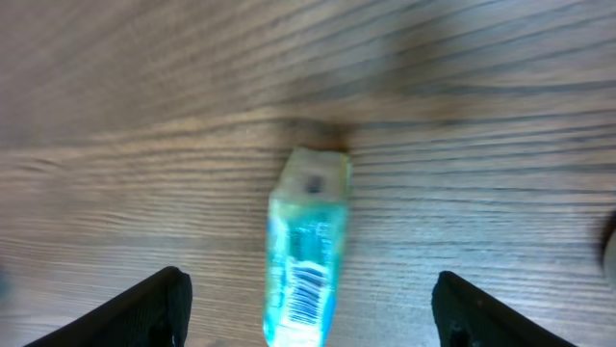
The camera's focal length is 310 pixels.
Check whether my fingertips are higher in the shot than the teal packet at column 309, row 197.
No
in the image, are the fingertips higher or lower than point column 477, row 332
Higher
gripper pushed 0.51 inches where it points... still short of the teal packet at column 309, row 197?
Yes
